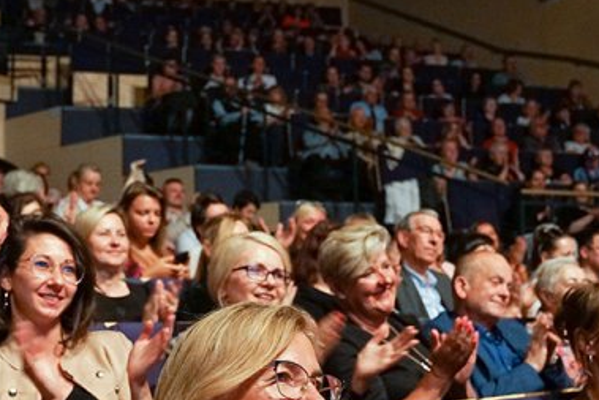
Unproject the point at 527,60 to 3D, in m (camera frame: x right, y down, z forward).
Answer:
(2.36, -1.43, 11.32)

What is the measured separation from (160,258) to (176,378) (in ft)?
8.27

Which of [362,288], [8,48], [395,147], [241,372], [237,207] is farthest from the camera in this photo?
[8,48]

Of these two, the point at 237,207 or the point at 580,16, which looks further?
the point at 580,16

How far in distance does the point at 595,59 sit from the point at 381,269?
28.8 feet

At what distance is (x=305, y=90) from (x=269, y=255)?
6845mm

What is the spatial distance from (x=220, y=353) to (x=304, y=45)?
909cm

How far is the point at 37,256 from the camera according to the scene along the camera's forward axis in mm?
1825

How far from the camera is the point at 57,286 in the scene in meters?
1.83

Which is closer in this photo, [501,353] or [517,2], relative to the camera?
[501,353]

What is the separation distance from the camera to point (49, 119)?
28.9 feet

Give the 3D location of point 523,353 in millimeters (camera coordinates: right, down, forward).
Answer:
(588, 402, 2770)

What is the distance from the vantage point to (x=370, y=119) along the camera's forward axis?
7598 millimetres

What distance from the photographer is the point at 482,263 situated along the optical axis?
277 centimetres

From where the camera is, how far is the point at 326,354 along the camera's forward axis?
7.48ft

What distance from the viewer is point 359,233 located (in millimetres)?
2402

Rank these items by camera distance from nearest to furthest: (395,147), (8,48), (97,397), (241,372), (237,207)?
(241,372)
(97,397)
(237,207)
(395,147)
(8,48)

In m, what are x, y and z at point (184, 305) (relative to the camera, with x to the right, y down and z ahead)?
(-0.32, 0.30, 2.94)

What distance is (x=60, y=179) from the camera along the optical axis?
8427mm

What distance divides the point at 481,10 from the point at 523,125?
347 cm

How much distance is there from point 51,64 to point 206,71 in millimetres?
1788

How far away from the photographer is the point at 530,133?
8.58 m

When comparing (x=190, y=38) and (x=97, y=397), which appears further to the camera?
(x=190, y=38)
